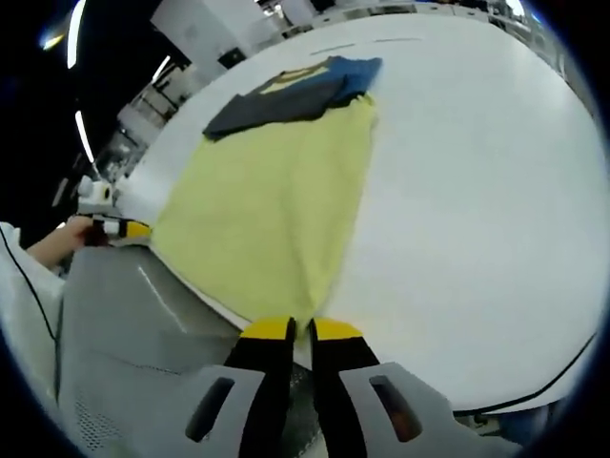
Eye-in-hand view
Is the spot at column 255, row 334 out past 45 mm from the camera? Yes.
i need the depth for the spot at column 357, row 169
Use a full sentence. In this image, the depth of the spot at column 357, row 169 is roughly 150 mm.
How far from the camera would you say the spot at column 422, row 98 is? Use a full sentence. Relative to the camera, the spot at column 422, row 98 sits at a depth of 153 mm.
What's the range from the camera to the spot at column 239, row 321? Use a full sentence. The spot at column 239, row 321 is at a depth of 143 mm.
distance from camera to the spot at column 360, row 252? Use a full sentence. The distance between the lens and the spot at column 360, row 252 is 124 mm.
Determine whether the spot at column 189, row 230 or the spot at column 436, row 306 is closer to the camera. Use a full sentence. Out of the spot at column 189, row 230 and the spot at column 436, row 306, closest to the camera is the spot at column 436, row 306.
